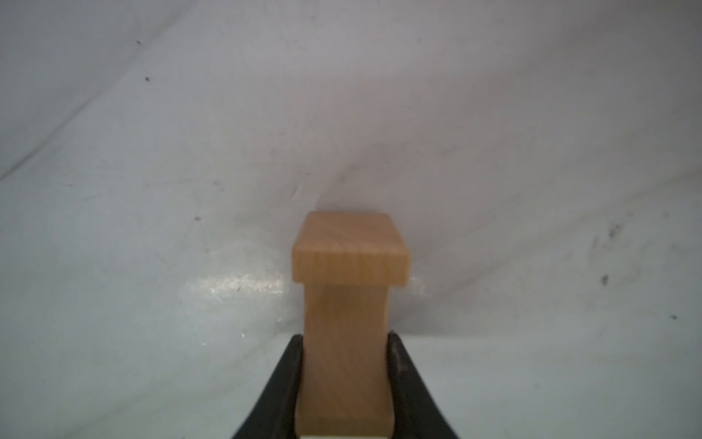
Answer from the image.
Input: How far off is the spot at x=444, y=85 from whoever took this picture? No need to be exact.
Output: about 79 millimetres
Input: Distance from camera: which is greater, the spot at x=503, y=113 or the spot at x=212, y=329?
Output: the spot at x=212, y=329
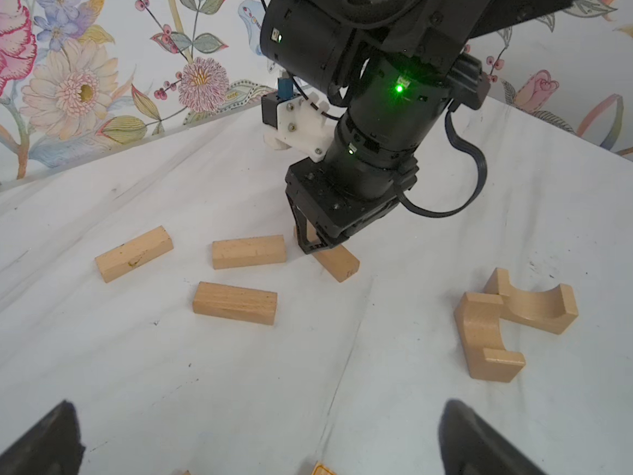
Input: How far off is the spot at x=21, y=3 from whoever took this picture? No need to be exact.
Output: about 368 millimetres
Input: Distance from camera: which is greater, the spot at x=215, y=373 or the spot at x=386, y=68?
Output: the spot at x=215, y=373
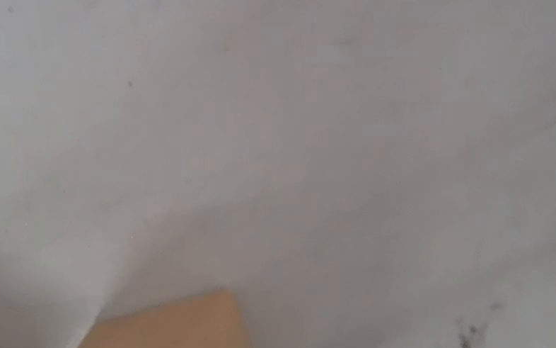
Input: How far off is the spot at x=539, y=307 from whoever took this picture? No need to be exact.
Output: about 91 millimetres
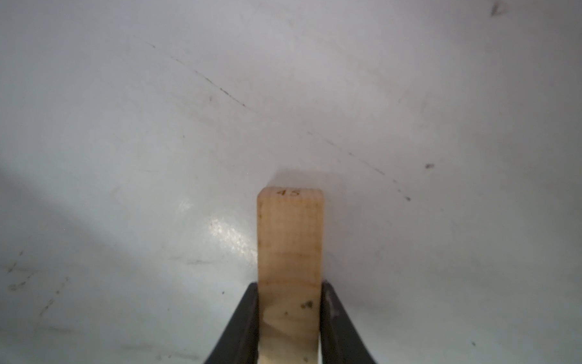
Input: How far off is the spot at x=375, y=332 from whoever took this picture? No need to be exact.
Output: about 101 millimetres
